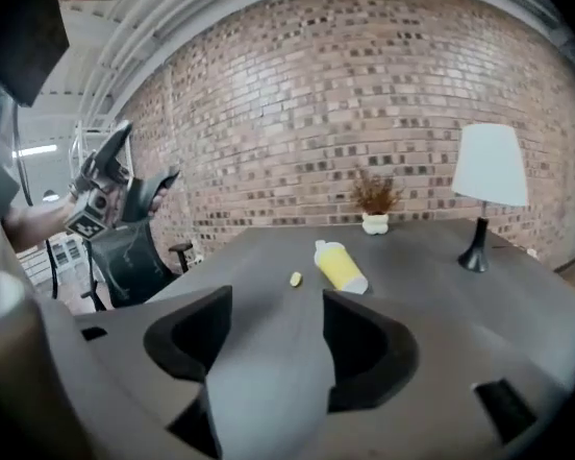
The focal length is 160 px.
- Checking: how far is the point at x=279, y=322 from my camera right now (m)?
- 0.292 m.
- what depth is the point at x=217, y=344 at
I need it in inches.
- 3.0 in.
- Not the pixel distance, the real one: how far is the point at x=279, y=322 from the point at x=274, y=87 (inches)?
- 42.0 in.
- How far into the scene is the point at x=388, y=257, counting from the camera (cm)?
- 45.0 cm.
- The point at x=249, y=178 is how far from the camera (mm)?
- 936 mm.
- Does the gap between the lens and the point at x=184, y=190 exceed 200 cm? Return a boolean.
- False
